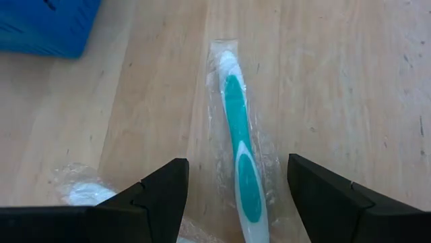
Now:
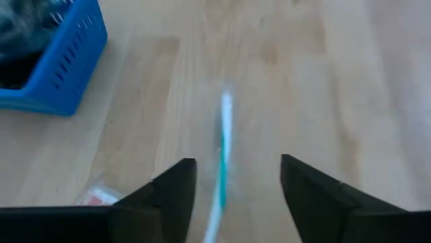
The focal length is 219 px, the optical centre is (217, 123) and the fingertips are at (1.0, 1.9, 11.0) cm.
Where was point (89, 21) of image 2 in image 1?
out of view
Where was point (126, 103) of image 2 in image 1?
[149, 36]
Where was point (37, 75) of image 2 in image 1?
out of view
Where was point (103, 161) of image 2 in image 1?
[124, 115]
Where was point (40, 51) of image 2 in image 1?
out of view
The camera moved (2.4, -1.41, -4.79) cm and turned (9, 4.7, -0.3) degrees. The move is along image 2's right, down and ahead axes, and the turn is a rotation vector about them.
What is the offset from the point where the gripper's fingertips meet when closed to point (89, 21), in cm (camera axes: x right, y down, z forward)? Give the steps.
In image 1: out of view, so can't triangulate
Depth ≈ 17.4 cm
Right of the camera ≈ -10.3 cm
Down from the camera ≈ -8.3 cm
Offset = (right, down, depth) - fingertips = (-10.3, -8.3, 17.4) - (1.0, 1.9, 11.0) = (-11.3, -10.2, 6.4) cm
Is that point where the fingertips would close? no
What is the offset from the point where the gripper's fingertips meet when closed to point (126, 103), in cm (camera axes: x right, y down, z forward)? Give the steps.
In image 1: (149, 36)
Lens distortion: small
Corrected for the turn = (149, 36) rotated by (-9, -4.7, 0.3) degrees = (133, 72)
Shift in y = 72 - 103 = -31 px
Pixels from centre = 72 - 123 = -51 px
Depth = (focal length × move down - pixels from centre × move ahead) / shift = (219 × (-1.41) - (-51) × (-4.79)) / (-31) = (-308.79 - 244.29) / (-31) = -553.08 / (-31) = 17.8 cm
Right of the camera = (x - centre x) × depth / focal length = (126 - 217) × 17.8 / 219 = -7.4 cm
Down from the camera = (y - centre y) × depth / focal length = (103 - 123) × 17.8 / 219 = -1.6 cm
Offset = (right, down, depth) - fingertips = (-7.4, -1.6, 17.8) - (1.0, 1.9, 11.0) = (-8.4, -3.5, 6.8) cm
Is that point where the fingertips would close? no
